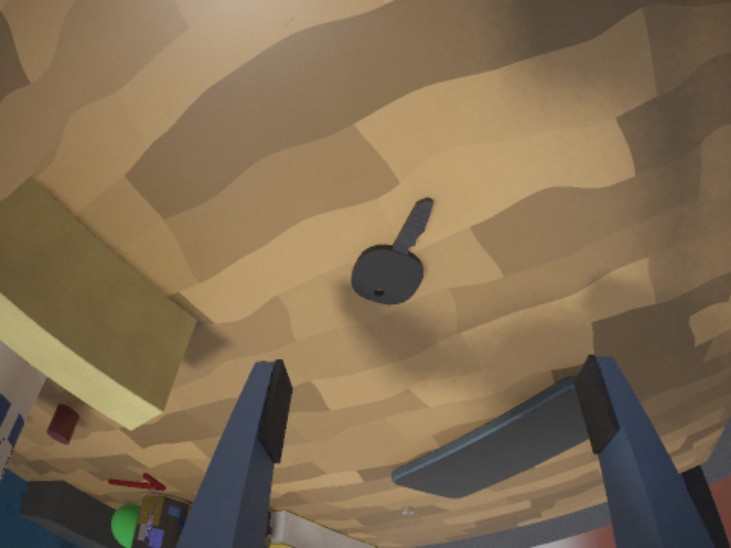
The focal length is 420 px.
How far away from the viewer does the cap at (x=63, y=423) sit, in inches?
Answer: 10 inches.
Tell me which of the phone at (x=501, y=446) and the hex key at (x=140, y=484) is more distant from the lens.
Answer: The hex key.
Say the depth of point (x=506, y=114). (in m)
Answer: 0.12 metres.
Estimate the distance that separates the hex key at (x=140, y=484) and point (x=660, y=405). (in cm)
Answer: 46 centimetres.
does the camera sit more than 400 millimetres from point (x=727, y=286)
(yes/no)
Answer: No.
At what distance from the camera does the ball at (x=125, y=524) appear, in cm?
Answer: 37 centimetres.
